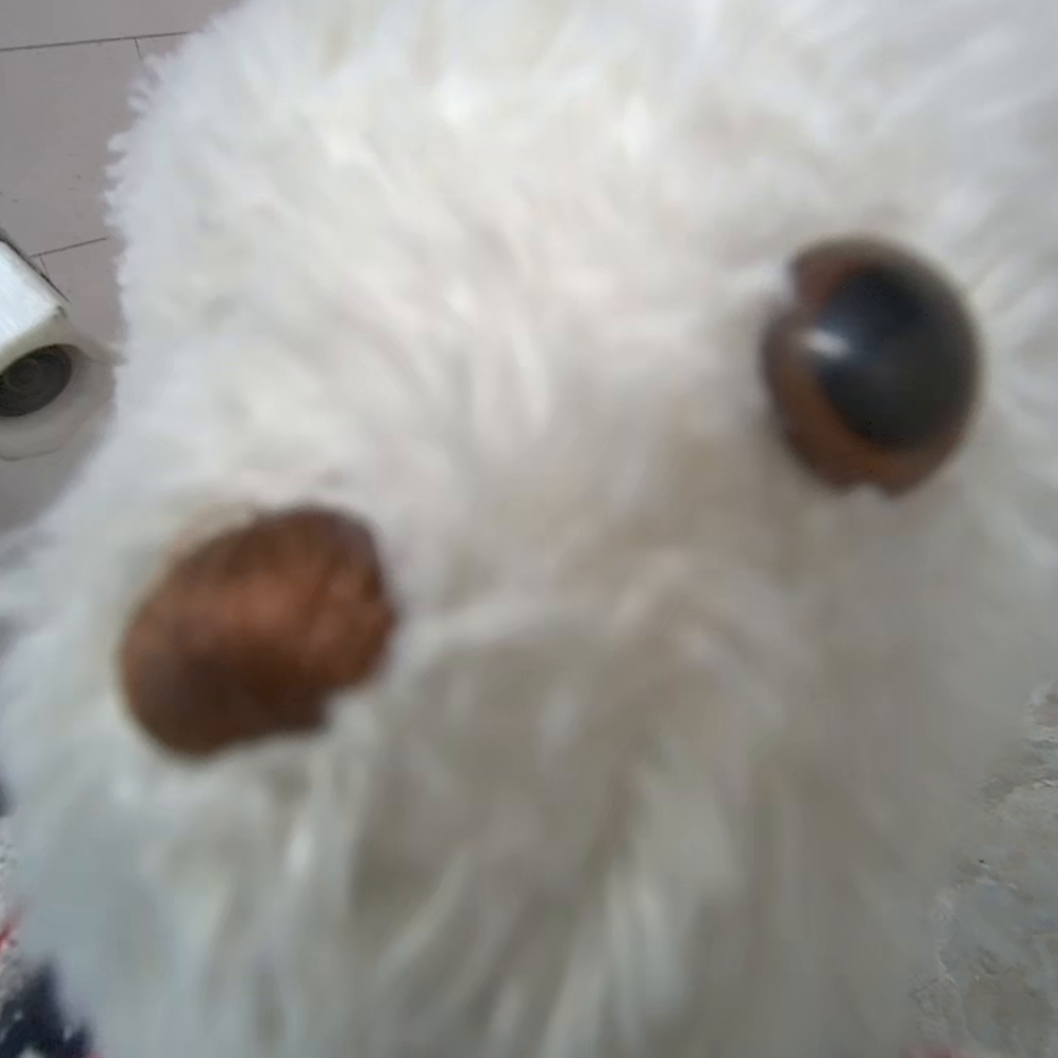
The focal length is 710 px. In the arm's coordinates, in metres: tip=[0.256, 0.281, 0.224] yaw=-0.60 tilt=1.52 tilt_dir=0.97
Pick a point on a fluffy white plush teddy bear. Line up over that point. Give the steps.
Fluffy white plush teddy bear: pixel (498, 142)
Spot straight below the gripper: (499, 882)
Error right in the image ≈ 0.008 m
Error up in the image ≈ 0.004 m
Image right, in the arm's axes = (cos(yaw), sin(yaw)) = (cos(-0.60), sin(-0.60)) = (0.825, -0.565)
Image up, in the arm's axes = (-sin(yaw), cos(yaw)) = (0.565, 0.825)
Move = error right × image right + error up × image up = 0.008 × (0.825, -0.565) + 0.004 × (0.565, 0.825) = (0.009, -0.001) m
Goal = tip + move = (0.256, 0.281) + (0.009, -0.001) = (0.265, 0.280) m
Length of the move = √(0.009² + (-0.001)²) = 0.009 m
Already lined up (within 0.02 m)? 0.009 < 0.02, so yes
